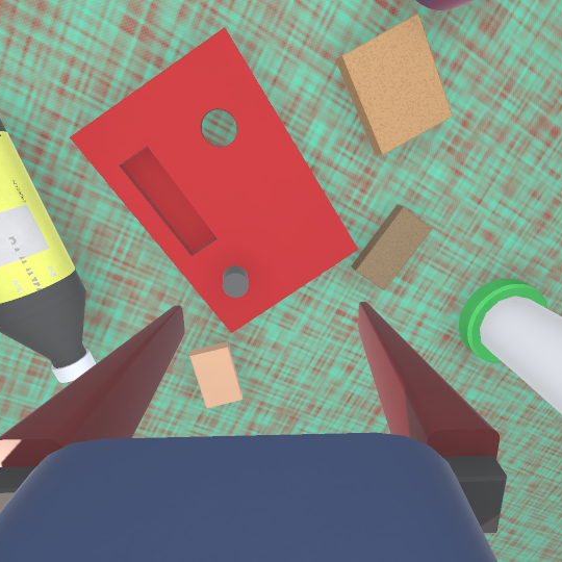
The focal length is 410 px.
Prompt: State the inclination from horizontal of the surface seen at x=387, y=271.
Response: 0°

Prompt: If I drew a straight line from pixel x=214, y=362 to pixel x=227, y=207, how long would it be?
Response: 5.8 in

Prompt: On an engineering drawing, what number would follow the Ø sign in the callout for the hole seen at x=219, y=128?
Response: 1.1 in

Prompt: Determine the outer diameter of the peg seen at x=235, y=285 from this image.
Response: 0.9 in

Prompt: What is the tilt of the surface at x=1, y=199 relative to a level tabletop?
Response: 46°

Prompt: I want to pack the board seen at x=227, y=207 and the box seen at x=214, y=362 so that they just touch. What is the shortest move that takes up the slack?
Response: 0.6 in

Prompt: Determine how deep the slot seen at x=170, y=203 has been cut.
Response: 0.5 in

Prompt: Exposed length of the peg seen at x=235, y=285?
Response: 0.8 in

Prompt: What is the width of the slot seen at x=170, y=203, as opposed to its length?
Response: 1.0 in

